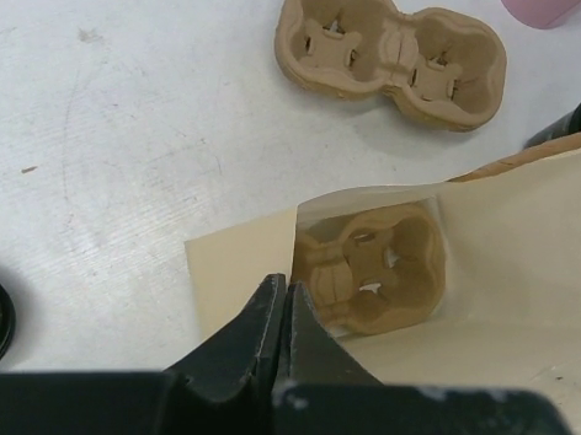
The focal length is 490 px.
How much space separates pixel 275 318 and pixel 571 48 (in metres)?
0.588

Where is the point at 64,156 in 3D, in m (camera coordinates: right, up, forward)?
(-0.194, 0.052, 0.421)

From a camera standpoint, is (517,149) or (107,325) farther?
(517,149)

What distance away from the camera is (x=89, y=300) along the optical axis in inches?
16.07

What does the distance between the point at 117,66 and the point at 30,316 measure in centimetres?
22.9

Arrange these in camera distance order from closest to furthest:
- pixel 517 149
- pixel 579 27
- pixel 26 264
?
1. pixel 26 264
2. pixel 517 149
3. pixel 579 27

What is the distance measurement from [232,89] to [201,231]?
13.8 centimetres

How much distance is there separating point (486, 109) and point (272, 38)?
8.41 inches

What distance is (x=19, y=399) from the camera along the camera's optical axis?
33 mm

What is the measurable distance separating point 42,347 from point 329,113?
1.077 ft

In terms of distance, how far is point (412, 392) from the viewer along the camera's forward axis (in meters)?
0.032

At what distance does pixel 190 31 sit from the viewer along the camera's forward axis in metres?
0.459

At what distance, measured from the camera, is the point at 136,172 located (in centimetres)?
43.1

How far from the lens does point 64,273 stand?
1.336 feet

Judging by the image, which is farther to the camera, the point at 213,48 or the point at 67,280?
the point at 213,48

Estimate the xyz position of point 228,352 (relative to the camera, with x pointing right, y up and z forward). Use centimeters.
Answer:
(-1.1, -2.4, 8.7)

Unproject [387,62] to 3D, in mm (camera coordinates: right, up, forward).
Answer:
(85, 137, 429)

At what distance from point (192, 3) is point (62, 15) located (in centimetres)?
11.6

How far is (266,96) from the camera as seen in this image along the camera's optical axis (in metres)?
0.465

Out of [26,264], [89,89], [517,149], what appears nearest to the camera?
[26,264]

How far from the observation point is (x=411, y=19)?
43.9 cm

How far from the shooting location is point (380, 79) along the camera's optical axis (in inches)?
16.76

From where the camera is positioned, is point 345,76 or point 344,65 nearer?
point 345,76
